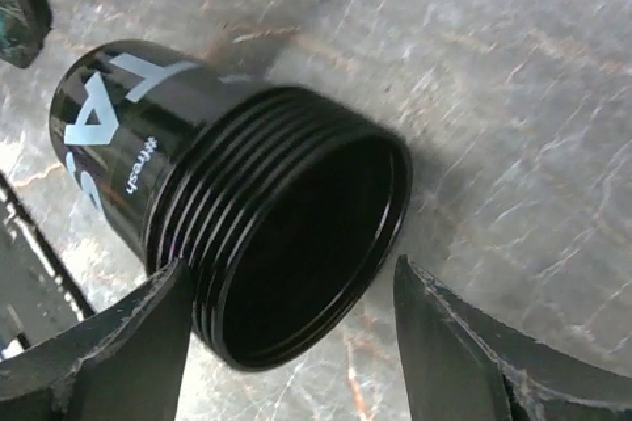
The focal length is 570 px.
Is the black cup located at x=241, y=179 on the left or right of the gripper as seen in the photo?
left

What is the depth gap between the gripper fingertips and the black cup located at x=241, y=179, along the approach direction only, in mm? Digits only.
21

